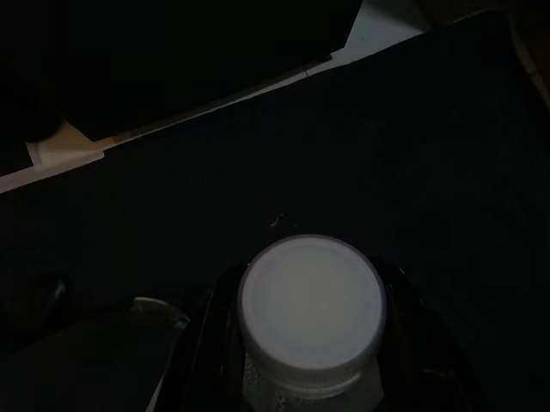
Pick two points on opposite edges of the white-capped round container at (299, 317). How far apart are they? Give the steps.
True size ≈ 3.1 cm
Opposite edges: (239, 317), (385, 317)
Size in pixels = 385 - 239 = 146 px
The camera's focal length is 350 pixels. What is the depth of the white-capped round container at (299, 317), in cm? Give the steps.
Depth = focal length * true size / size in pixels = 350 * 3.1 / 146 = 7.4 cm
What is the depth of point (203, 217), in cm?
65.3
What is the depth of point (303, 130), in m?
0.692
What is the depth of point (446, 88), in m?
0.723
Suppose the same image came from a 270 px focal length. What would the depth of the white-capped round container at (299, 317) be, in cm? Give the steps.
Depth = focal length * true size / size in pixels = 270 * 3.1 / 146 = 5.7 cm
